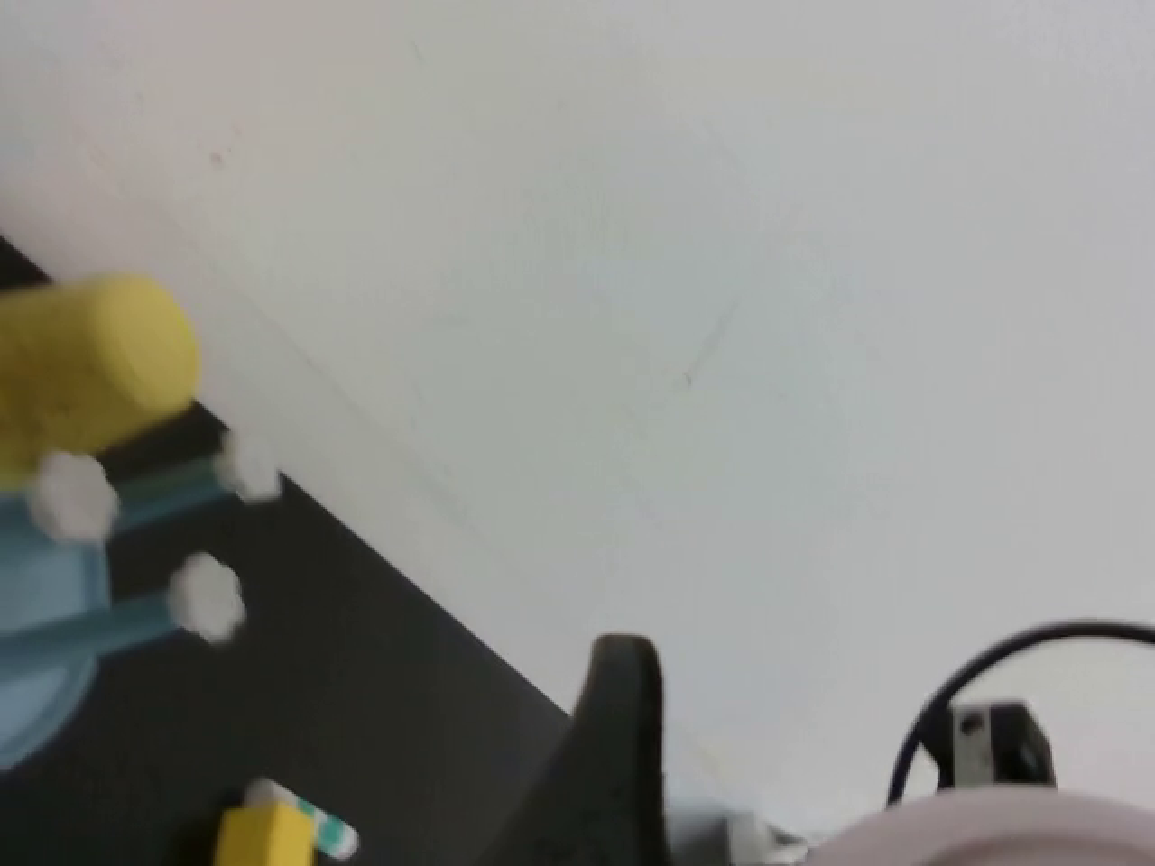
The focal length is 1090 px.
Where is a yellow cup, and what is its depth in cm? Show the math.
Pixel: (83, 368)
Opposite edges: (100, 276), (100, 451)
Apparent size = 451 - 276 = 175 px
Physical size ≈ 6.8 cm
Depth = focal length · physical size / apparent size = 1090 · 6.8 / 175 = 42.4 cm
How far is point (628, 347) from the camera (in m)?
0.614
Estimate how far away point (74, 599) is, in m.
0.535
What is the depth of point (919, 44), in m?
0.475
